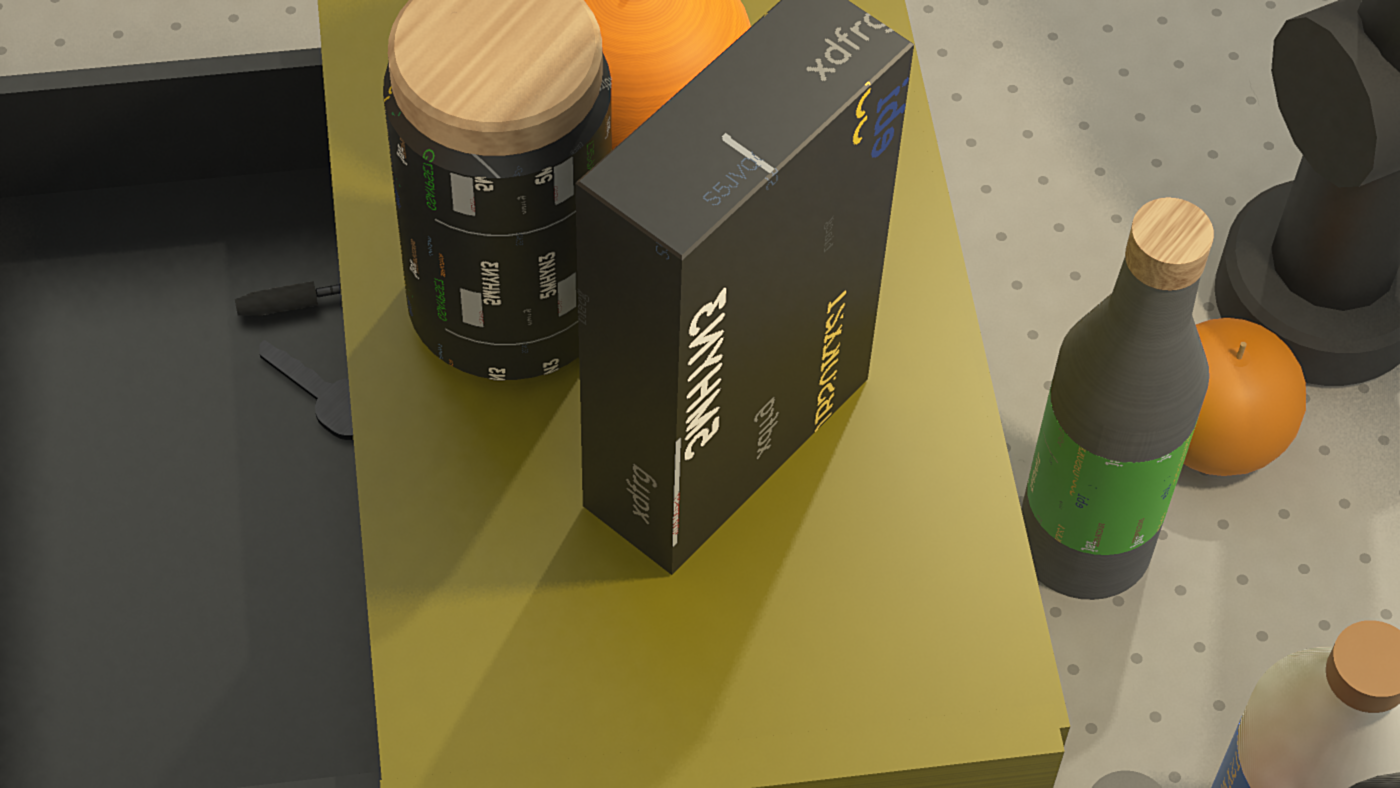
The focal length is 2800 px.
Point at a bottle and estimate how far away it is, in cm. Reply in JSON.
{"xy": [1121, 413], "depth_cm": 108.5}
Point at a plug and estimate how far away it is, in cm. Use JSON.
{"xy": [283, 298], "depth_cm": 101.6}
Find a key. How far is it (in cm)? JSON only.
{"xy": [315, 386], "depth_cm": 100.3}
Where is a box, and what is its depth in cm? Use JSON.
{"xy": [735, 270], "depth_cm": 75.3}
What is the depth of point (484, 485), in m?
0.879
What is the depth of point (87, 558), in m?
0.967
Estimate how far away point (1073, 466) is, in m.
1.127
